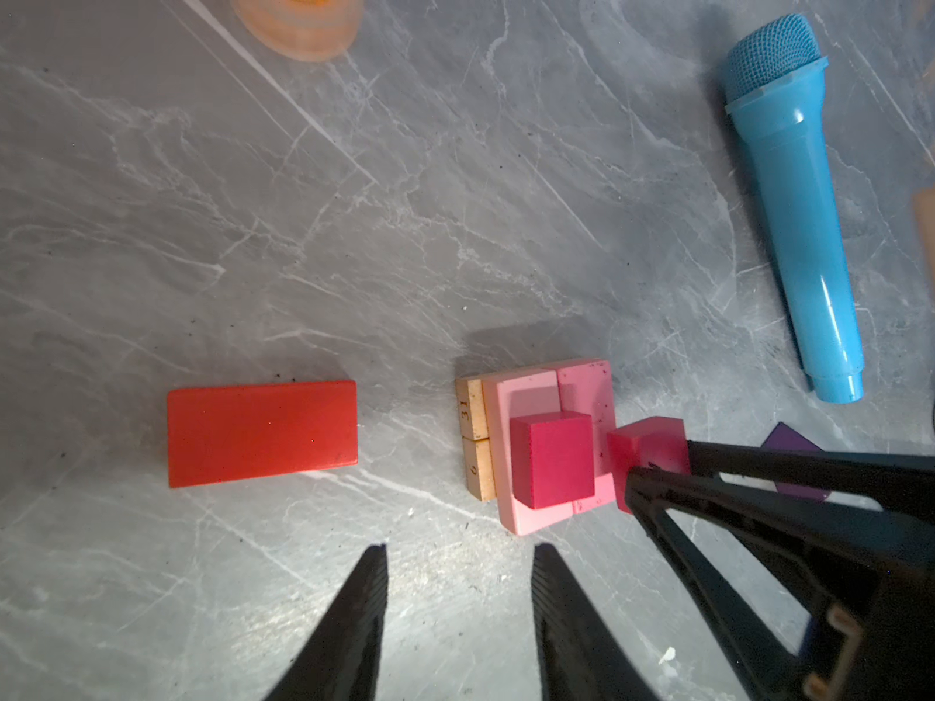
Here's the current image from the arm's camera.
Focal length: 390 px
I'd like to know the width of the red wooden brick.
3.0 cm

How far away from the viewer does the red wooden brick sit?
13.7 cm

